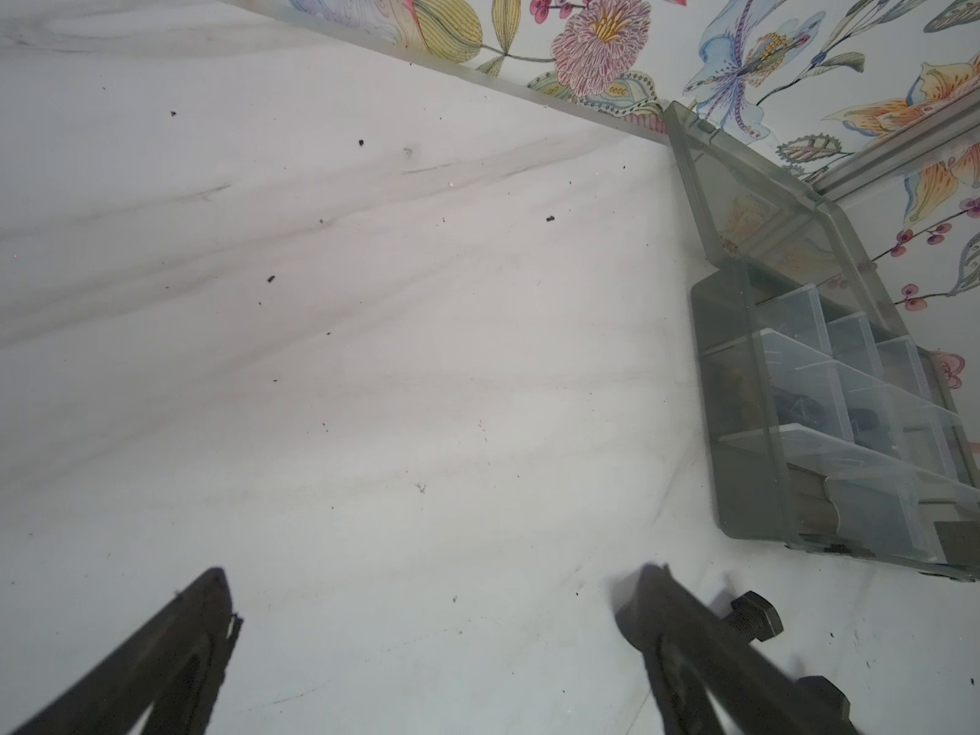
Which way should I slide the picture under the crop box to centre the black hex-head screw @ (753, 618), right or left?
Left.

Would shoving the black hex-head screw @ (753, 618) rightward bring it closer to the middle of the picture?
No.

